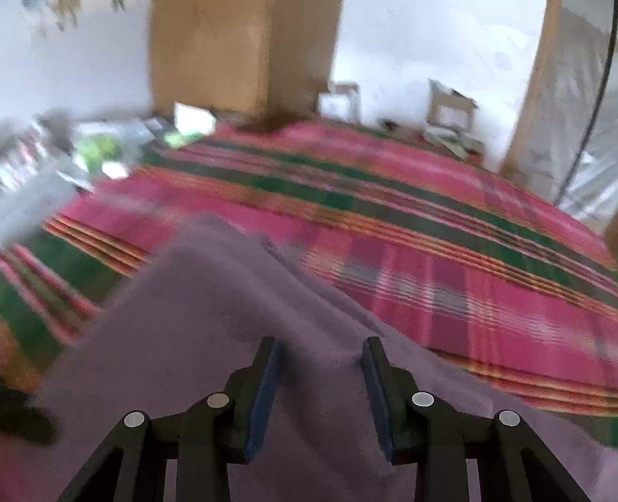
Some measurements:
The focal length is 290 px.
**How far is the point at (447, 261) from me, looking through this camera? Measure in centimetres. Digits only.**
24.7

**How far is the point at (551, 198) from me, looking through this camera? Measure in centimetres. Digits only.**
128.0

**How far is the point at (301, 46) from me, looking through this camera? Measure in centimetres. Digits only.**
104.6

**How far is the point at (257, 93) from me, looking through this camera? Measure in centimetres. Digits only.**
100.6

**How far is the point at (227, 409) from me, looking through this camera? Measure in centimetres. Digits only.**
7.0

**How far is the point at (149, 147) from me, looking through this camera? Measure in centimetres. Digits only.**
74.9

